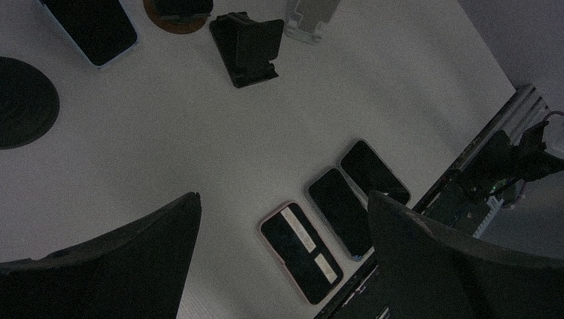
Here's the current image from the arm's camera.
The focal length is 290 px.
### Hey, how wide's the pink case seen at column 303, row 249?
around 2.6 in

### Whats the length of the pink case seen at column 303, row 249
around 5.7 in

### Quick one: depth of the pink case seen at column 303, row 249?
around 16.9 in

